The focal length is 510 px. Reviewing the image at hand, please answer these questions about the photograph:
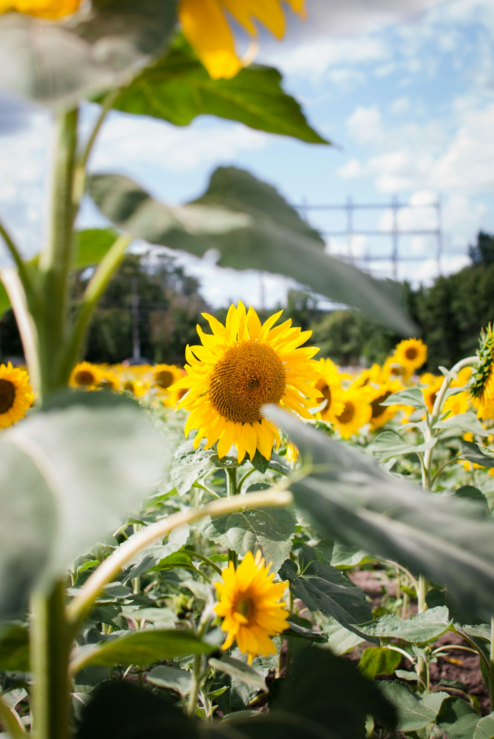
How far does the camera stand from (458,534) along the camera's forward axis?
0.40m

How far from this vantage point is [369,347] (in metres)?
23.1

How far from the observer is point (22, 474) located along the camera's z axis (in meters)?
0.33

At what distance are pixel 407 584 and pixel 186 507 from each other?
1.15m

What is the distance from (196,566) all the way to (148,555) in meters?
0.19

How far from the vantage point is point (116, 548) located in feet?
4.21

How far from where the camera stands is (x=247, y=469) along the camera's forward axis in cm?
146

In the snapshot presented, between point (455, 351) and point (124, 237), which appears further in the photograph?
point (455, 351)

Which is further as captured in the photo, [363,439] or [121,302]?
[121,302]

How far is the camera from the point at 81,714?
0.45 metres

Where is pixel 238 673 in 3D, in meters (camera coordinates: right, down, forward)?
(-0.01, 0.39, 0.66)

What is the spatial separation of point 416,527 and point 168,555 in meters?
0.73

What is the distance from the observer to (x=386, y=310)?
1.30 feet

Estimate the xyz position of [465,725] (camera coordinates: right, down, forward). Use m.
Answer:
(0.46, 0.75, 1.08)

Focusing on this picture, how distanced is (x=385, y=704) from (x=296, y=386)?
34.0 inches

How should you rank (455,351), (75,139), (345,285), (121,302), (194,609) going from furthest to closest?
(121,302)
(455,351)
(194,609)
(75,139)
(345,285)

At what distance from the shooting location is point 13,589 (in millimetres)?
288

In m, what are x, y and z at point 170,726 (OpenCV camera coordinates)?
(-0.06, 0.30, 0.42)

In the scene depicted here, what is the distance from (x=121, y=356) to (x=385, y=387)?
101 feet

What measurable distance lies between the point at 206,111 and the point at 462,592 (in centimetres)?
50

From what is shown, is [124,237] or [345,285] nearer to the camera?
[345,285]

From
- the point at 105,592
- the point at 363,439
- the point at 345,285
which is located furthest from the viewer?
the point at 363,439

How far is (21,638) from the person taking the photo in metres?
0.49
